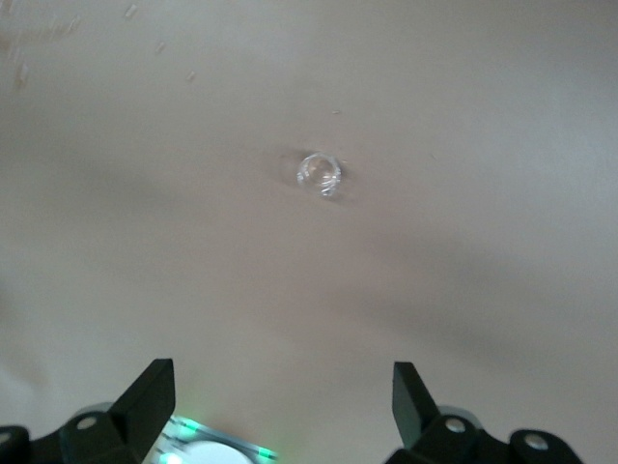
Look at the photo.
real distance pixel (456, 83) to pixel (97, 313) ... 615 millimeters
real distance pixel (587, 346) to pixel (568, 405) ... 104 millimeters
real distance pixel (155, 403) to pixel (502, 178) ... 470 millimeters
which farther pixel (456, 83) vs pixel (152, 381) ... Pixel (456, 83)
